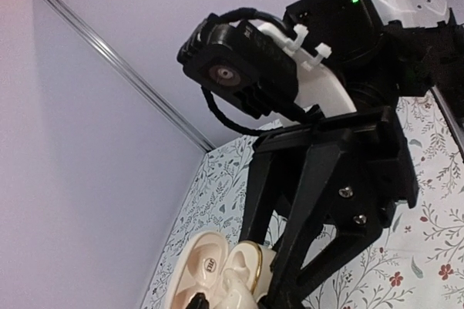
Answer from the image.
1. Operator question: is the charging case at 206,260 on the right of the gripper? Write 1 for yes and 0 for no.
0
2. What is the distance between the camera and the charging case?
0.118 metres
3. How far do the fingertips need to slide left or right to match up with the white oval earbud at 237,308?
left 0.003 metres
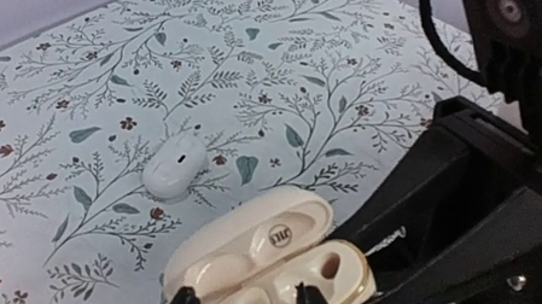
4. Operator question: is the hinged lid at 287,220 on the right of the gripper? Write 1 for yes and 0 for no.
1
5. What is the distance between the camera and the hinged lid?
0.110 metres
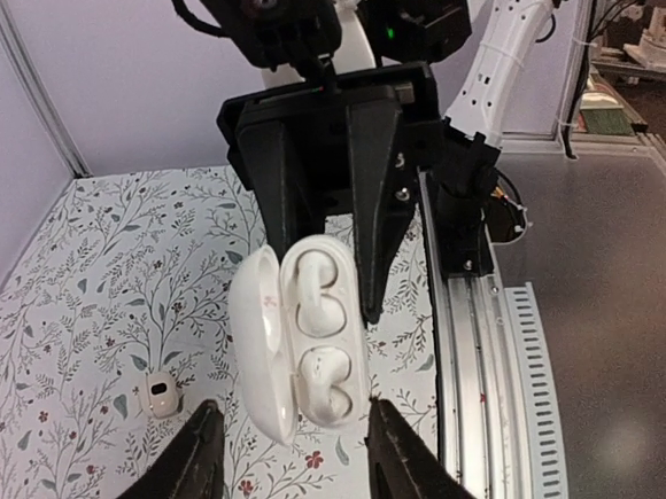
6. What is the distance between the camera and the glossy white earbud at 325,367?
0.114 metres
